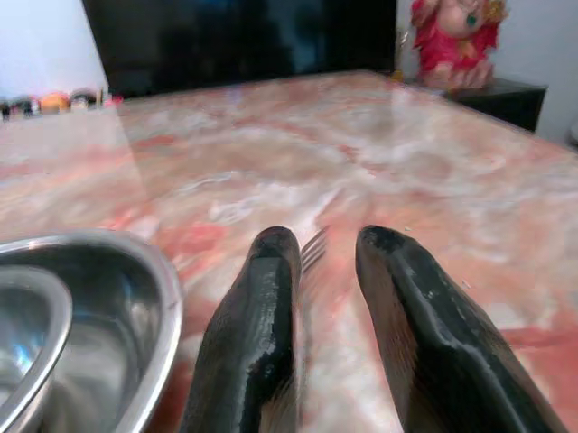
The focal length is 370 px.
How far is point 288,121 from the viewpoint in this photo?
0.54 m

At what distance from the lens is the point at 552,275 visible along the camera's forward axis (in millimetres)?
202

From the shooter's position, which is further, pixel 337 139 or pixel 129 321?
pixel 337 139

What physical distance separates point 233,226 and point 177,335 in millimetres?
154

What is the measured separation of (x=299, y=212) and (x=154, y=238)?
113mm

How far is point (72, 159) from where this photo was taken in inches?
19.00

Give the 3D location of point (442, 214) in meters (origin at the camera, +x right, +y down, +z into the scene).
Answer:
(0.115, 0.001, 0.268)

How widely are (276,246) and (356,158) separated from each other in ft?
1.03

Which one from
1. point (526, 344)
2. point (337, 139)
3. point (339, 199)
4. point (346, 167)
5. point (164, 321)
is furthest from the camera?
point (337, 139)

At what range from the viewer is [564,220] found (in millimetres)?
245

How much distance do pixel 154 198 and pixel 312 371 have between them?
240 millimetres

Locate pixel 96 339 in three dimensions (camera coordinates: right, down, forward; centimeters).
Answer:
(-9.1, 6.1, 17.3)

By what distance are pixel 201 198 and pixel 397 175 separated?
18.1cm

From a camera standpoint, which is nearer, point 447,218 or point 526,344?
point 526,344

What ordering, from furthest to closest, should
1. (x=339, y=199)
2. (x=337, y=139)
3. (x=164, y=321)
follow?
1. (x=337, y=139)
2. (x=339, y=199)
3. (x=164, y=321)

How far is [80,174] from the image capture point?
1.396ft

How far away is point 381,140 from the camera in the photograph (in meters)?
0.42

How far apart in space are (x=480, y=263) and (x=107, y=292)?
21.0 cm

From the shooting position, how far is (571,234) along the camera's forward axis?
0.759 feet

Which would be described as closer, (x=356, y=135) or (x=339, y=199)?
(x=339, y=199)

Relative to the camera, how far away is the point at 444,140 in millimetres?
401

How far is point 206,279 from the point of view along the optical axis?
0.23 m

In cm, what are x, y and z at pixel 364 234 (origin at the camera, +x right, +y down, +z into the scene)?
(2.1, 0.6, 9.8)
